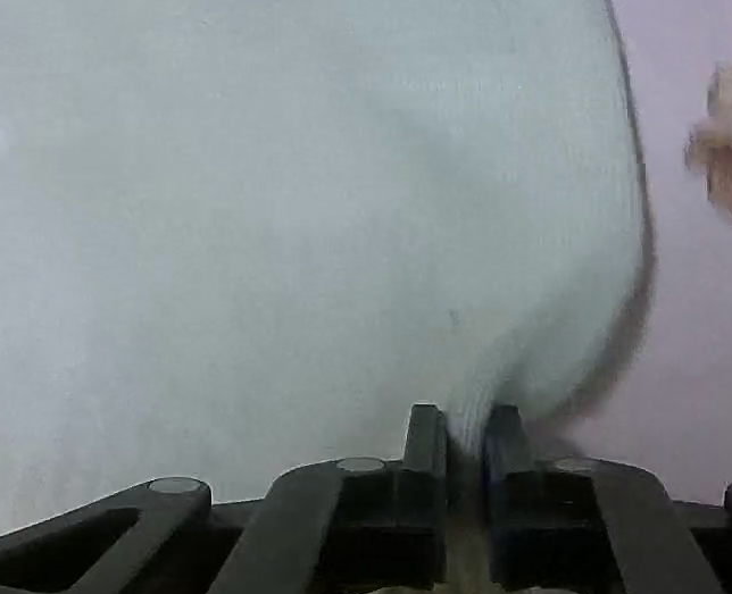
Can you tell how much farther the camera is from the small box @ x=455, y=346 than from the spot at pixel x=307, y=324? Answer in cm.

I can't tell, because I don't see any small box.

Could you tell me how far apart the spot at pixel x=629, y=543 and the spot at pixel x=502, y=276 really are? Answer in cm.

12.1 cm

